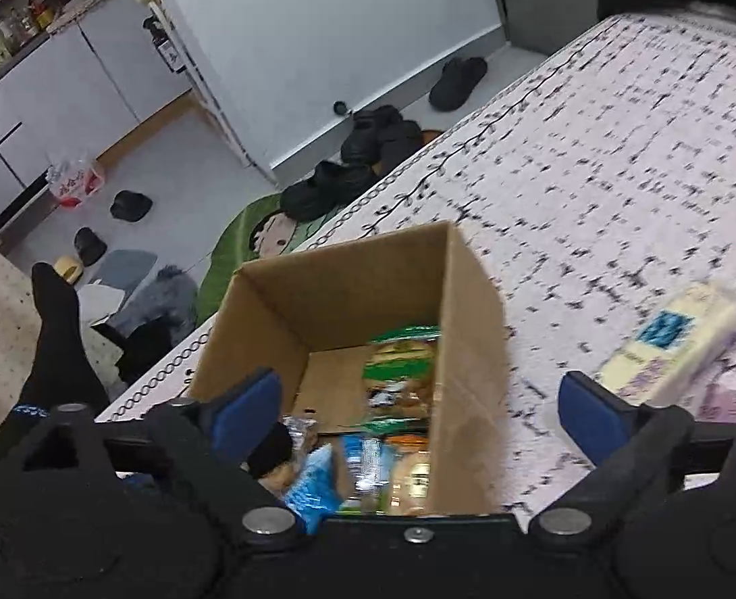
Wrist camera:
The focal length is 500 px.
Compare the depth of the spot at (707, 295) and the spot at (279, 49). Which is farther?
The spot at (279, 49)
Determine the additional camera distance of the spot at (385, 13) over the spot at (379, 410).
About 98.6 centimeters
Which is at a greater distance from the camera, the spot at (662, 580) or the spot at (421, 72)?
The spot at (421, 72)
Report the depth value at the spot at (375, 147).
About 125.1 centimeters
What's the straight distance from the spot at (279, 49) over to the spot at (379, 410)?
About 118.3 centimeters
Now find how far the spot at (662, 580) is from the spot at (421, 72).
About 154.6 centimeters
